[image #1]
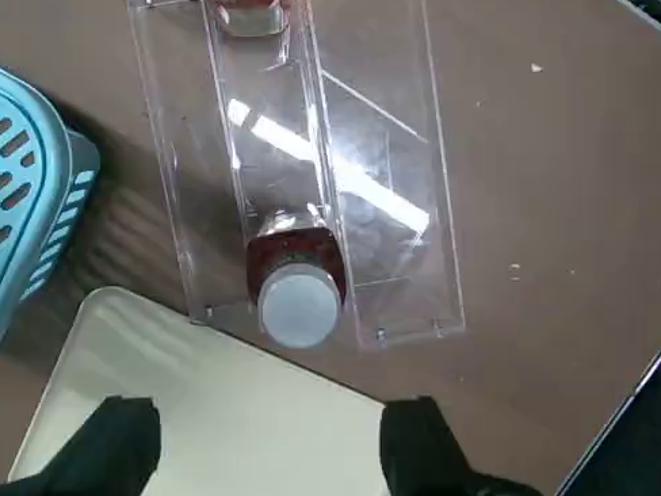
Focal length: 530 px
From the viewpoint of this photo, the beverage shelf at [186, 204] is 509mm away.
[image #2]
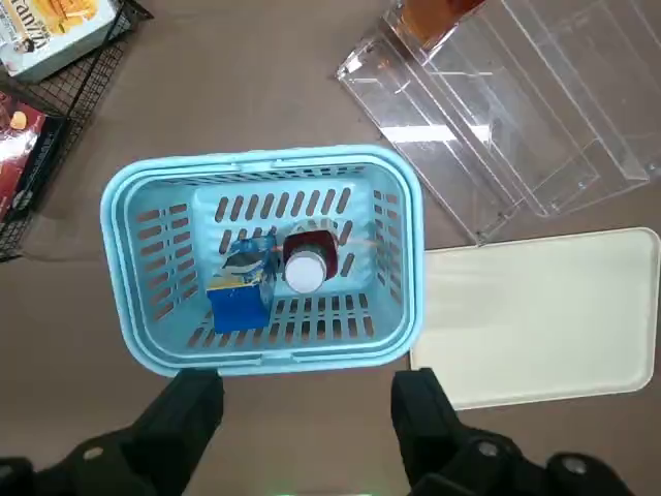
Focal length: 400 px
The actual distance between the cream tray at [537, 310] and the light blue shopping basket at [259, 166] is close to 470mm.
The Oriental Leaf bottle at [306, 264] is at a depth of 381mm.
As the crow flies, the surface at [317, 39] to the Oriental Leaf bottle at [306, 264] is 327mm.
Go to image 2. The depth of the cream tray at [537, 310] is 605mm.
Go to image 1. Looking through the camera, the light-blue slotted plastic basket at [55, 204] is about 334mm away.
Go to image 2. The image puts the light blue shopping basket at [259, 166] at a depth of 396mm.
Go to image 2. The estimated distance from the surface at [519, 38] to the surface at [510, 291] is 352mm.
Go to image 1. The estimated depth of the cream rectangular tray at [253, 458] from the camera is 550mm.
